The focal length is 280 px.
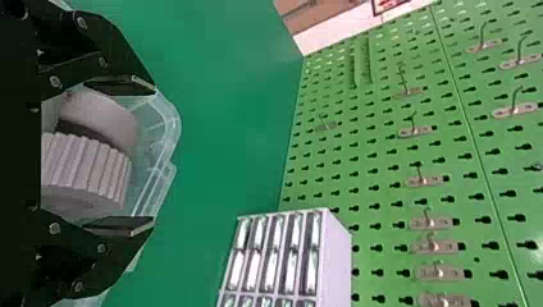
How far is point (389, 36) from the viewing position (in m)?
0.988

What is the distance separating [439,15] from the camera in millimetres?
911

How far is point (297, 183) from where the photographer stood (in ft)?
2.692

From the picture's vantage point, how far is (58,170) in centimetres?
23.9

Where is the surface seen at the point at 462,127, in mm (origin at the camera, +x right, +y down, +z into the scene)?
(449, -68, 647)

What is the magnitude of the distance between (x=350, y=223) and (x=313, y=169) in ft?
0.693

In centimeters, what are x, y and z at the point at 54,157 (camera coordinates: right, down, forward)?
(-19.4, 0.2, 24.3)

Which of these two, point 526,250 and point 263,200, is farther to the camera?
point 263,200

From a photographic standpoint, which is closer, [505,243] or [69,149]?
[69,149]

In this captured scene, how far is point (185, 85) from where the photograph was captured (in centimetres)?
58.9

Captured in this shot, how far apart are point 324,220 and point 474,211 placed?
296 millimetres

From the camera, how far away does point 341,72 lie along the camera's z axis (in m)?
1.023

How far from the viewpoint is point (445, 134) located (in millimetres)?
661

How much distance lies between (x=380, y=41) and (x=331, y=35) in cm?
48.7

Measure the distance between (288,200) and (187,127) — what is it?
38.3 centimetres

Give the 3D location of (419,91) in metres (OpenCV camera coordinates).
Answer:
(0.415, -0.183, 0.777)

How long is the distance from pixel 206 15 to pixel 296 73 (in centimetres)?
49.6

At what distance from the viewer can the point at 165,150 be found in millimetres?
353

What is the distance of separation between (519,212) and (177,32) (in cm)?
76.2

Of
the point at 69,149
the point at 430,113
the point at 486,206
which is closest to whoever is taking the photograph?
the point at 69,149

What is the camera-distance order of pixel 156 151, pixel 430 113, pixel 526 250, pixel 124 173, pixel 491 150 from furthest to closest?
pixel 430 113
pixel 491 150
pixel 526 250
pixel 156 151
pixel 124 173

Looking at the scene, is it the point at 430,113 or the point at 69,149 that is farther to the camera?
the point at 430,113

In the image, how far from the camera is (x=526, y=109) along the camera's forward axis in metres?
0.592
